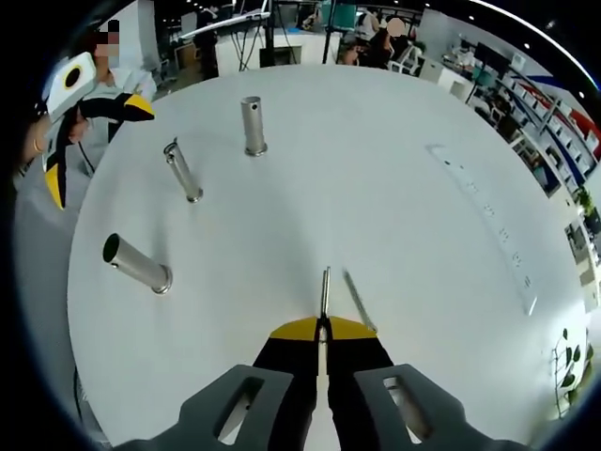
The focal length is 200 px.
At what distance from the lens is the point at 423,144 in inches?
10.08

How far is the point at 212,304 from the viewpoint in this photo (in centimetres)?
12.6

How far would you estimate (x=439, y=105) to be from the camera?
15.63 inches

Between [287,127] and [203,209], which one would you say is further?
[287,127]

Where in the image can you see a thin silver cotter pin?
[324, 287]

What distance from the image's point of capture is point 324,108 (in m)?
0.275

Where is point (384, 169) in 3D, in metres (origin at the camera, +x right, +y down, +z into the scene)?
(0.082, -0.068, 0.211)

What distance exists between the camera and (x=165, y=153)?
0.114 meters

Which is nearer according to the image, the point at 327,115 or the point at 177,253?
the point at 177,253

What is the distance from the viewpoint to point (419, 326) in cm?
12.9

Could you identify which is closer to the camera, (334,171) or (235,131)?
(334,171)

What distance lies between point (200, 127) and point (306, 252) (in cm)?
24.9

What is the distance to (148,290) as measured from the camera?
121mm

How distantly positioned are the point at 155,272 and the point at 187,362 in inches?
2.79

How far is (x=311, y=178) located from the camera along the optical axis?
0.631 feet

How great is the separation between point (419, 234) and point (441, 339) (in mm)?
101

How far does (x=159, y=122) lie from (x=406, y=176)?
1.397ft

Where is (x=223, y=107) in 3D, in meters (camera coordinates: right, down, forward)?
(-0.150, -0.206, 0.266)
